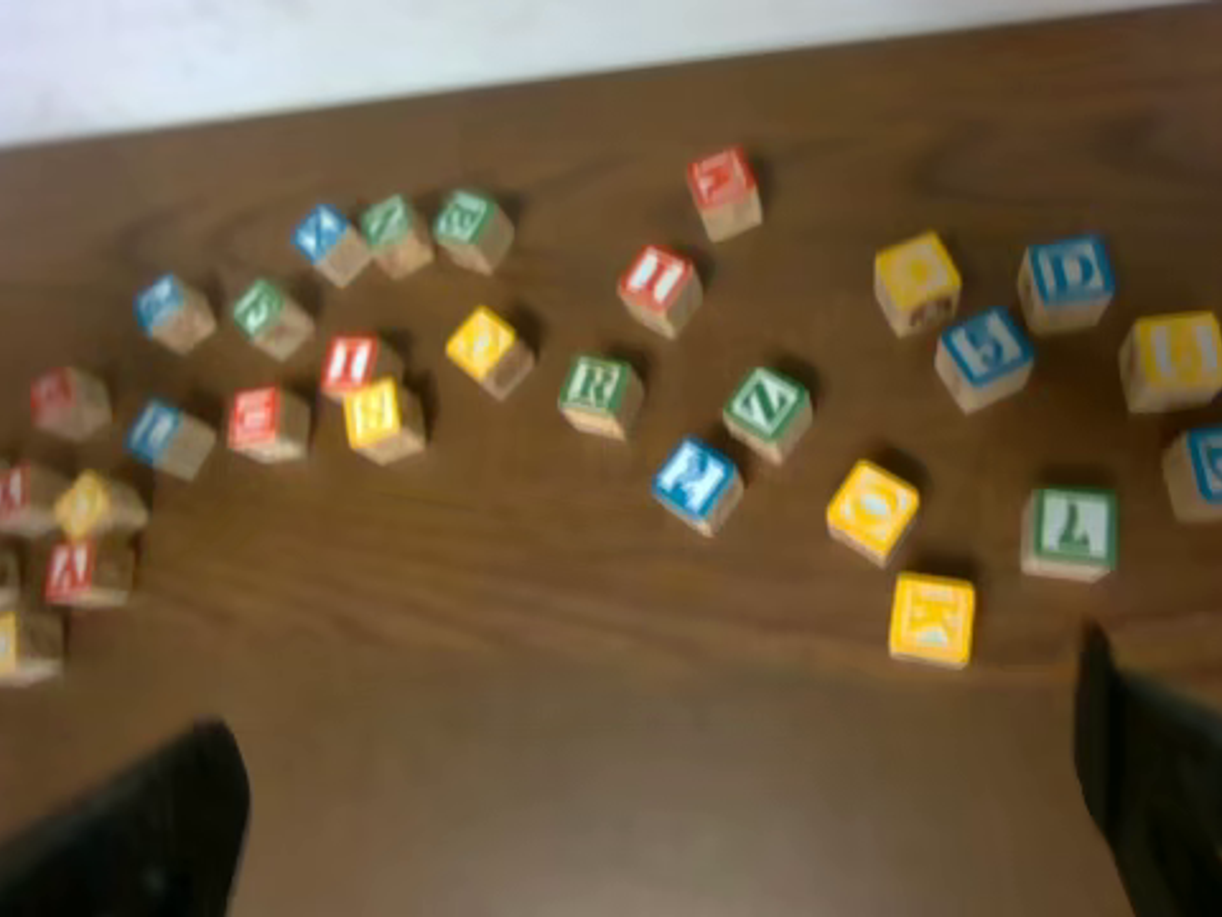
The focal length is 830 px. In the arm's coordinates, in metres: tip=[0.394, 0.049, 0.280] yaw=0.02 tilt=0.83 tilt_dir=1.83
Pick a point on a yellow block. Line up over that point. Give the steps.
Yellow block: at (933, 615)
Going straight down, the gripper lands at: (803, 771)
Gap right in the picture ≈ 0.058 m
Gap up in the picture ≈ 0.059 m
Picture right, in the arm's axes = (cos(yaw), sin(yaw)) = (cos(0.02), sin(0.02)) = (1.000, 0.020)
Picture up, in the arm's axes = (-sin(yaw), cos(yaw)) = (-0.020, 1.000)
Move = gap right * picture right + gap up * picture up = 0.058 * (1.000, 0.020) + 0.059 * (-0.020, 1.000) = (0.057, 0.060) m
Goal = tip + move = (0.394, 0.049) + (0.057, 0.060) = (0.451, 0.109) m
Length of the move = sqrt(0.057^2 + 0.060^2) = 0.083 m
Lined up to begin with (within 0.02 m)? 0.083 >= 0.02, so no
